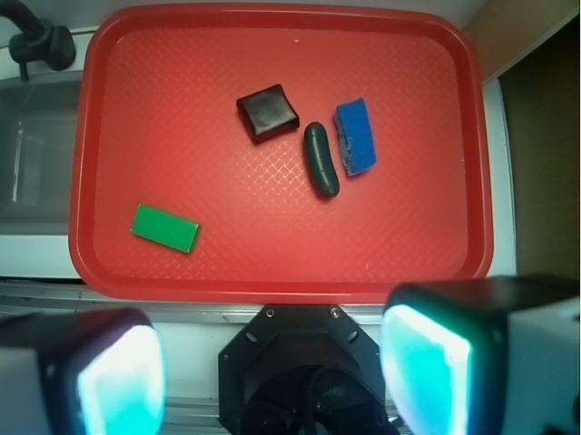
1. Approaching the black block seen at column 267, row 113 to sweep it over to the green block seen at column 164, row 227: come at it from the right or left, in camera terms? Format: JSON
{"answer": "right"}
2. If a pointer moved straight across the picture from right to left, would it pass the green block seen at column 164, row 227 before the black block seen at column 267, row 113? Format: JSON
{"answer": "no"}
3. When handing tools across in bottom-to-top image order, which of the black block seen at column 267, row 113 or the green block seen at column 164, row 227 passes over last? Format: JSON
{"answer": "the black block"}
